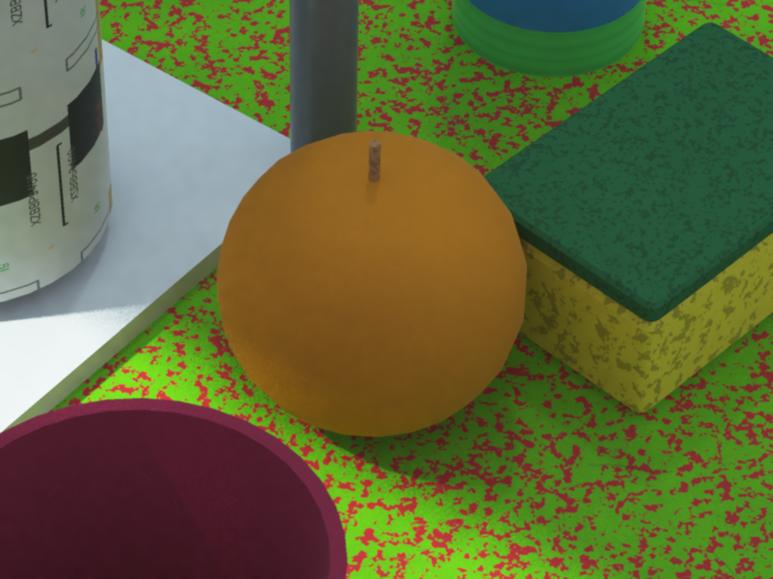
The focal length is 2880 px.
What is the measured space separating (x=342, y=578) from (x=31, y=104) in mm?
168

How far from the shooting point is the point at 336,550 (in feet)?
1.679

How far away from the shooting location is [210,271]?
0.690 m

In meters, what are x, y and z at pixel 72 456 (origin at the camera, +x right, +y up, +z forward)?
(-0.059, -0.031, 0.539)

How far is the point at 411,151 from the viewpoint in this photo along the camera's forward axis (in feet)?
2.066

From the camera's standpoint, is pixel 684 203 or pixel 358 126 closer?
pixel 684 203

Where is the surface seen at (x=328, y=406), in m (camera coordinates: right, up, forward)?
(-0.012, -0.025, 0.624)

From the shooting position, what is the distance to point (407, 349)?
613 millimetres

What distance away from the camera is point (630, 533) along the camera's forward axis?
2.082ft

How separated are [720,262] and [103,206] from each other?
145 millimetres

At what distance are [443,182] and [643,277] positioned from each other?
5.2cm

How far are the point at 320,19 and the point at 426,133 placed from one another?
0.067 meters

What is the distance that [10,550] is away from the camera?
54.2 cm

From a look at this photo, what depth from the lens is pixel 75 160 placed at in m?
0.653

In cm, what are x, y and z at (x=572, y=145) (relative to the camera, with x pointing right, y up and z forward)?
(4.3, 3.4, 67.0)

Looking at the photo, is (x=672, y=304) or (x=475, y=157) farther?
(x=475, y=157)

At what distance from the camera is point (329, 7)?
667mm

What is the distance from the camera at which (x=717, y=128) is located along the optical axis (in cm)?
67.6

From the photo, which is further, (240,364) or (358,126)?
(358,126)

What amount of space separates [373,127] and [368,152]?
0.101 meters

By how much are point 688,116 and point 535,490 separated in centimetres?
10.0
